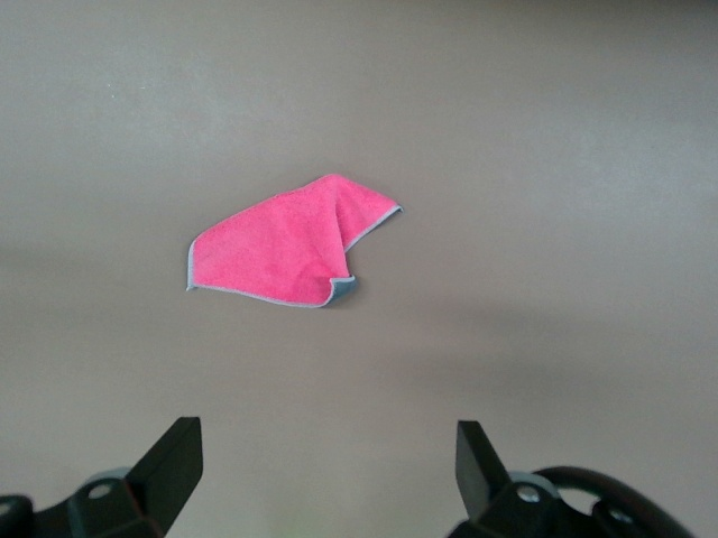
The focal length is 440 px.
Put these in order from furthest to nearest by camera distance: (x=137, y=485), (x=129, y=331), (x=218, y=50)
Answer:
1. (x=129, y=331)
2. (x=218, y=50)
3. (x=137, y=485)

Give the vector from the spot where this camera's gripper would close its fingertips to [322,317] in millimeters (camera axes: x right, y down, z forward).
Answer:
(-42, 4, 423)

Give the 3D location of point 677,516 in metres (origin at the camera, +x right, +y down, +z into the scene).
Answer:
(0.469, 0.365, 0.641)

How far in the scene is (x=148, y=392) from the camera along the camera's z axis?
60.3 centimetres

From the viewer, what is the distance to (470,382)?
23.80 inches

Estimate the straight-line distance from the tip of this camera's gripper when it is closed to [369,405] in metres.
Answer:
0.464

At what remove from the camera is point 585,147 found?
0.550 meters

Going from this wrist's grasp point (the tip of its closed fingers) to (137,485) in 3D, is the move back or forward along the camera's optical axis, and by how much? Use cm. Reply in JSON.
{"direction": "back", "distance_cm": 5.1}

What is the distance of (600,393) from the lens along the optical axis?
0.608 meters

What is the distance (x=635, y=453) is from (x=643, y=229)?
32.6cm

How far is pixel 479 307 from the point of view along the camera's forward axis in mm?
586

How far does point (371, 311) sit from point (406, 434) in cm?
18.9

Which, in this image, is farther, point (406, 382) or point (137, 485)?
point (406, 382)

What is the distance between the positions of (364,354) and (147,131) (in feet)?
1.319

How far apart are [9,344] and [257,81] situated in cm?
49.1

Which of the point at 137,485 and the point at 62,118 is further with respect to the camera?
the point at 62,118

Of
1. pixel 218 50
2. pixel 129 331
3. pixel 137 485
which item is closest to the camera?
pixel 137 485

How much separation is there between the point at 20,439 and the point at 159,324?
27.3 centimetres

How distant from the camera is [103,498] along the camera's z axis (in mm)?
102

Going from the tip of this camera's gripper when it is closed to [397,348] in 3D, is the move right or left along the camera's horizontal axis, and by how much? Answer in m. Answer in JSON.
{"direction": "right", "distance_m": 0.060}

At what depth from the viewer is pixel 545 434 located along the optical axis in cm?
61.9

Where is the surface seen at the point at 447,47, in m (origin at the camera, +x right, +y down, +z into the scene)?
(0.104, -0.274, 0.528)

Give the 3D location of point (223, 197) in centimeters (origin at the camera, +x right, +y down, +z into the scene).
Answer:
(-17.7, -9.4, 55.7)

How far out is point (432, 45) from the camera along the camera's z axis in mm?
527

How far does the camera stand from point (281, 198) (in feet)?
1.801

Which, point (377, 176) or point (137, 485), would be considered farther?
point (377, 176)

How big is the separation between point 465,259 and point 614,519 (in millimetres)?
492
